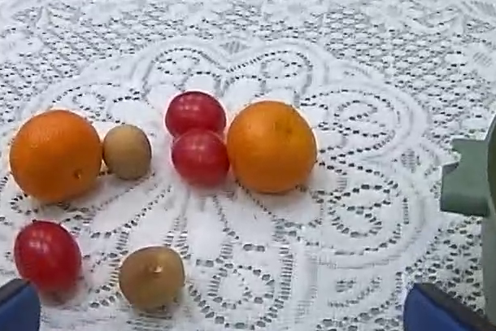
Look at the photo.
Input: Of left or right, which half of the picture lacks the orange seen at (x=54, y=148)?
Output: Right
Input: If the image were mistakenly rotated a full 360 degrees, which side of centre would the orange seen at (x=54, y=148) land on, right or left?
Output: Left
